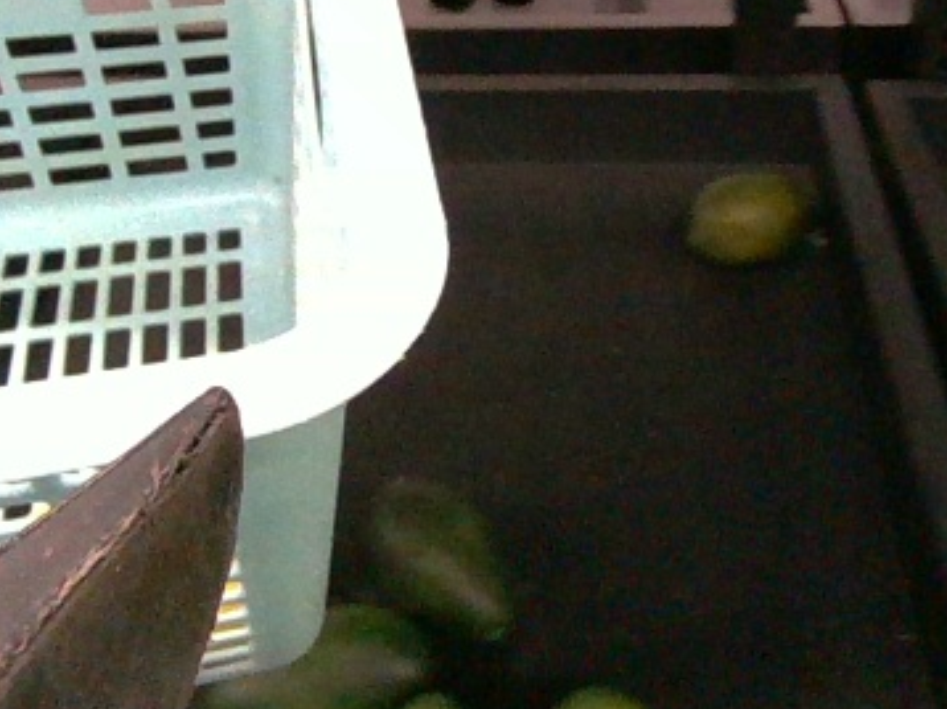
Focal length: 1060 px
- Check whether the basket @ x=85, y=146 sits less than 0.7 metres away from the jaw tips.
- yes
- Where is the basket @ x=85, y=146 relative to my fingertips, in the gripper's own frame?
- 0.212 metres left / 0.125 metres down / 0.300 metres forward
